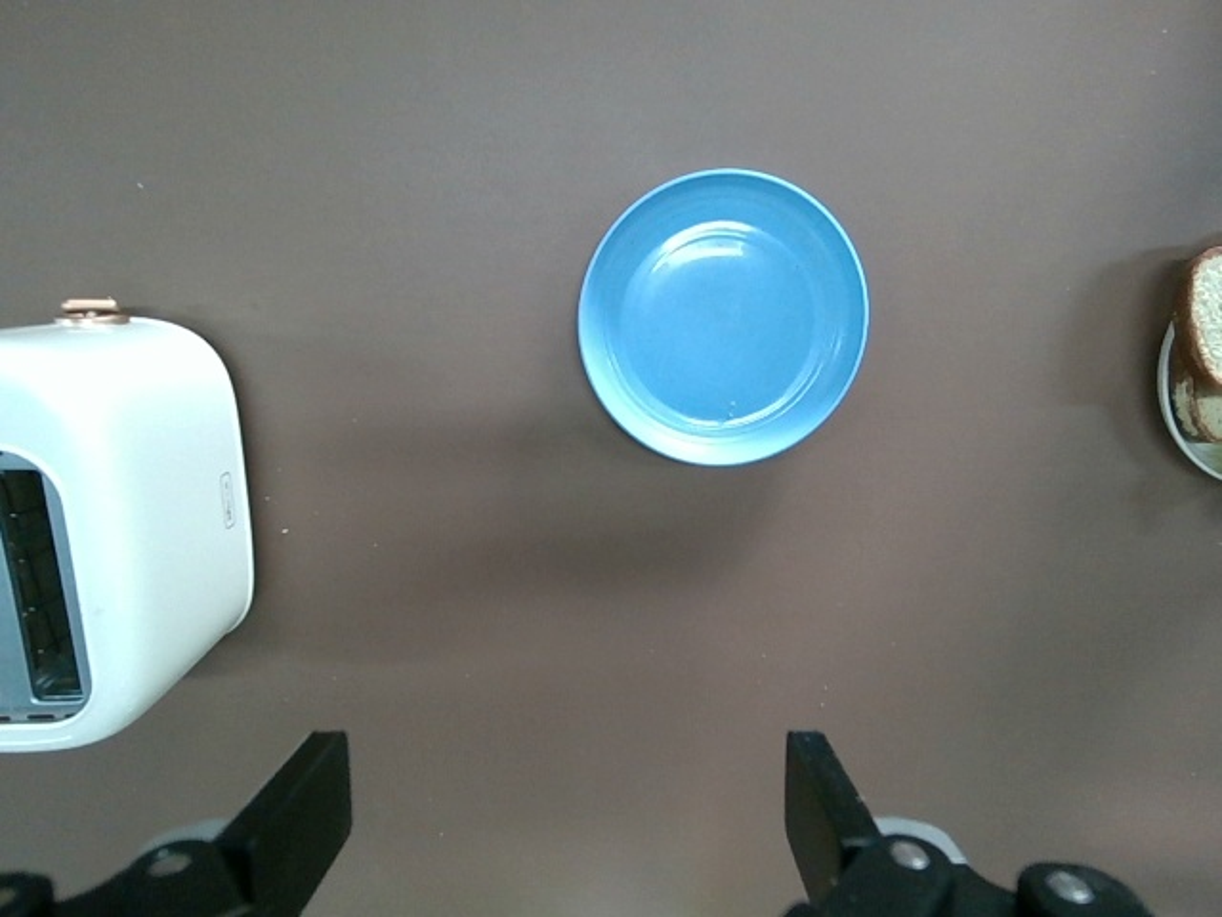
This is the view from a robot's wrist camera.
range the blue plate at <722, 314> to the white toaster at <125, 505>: 0.379 m
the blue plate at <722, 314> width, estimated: 0.196 m
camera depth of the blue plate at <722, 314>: 0.518 m
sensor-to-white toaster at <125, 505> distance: 0.382 m
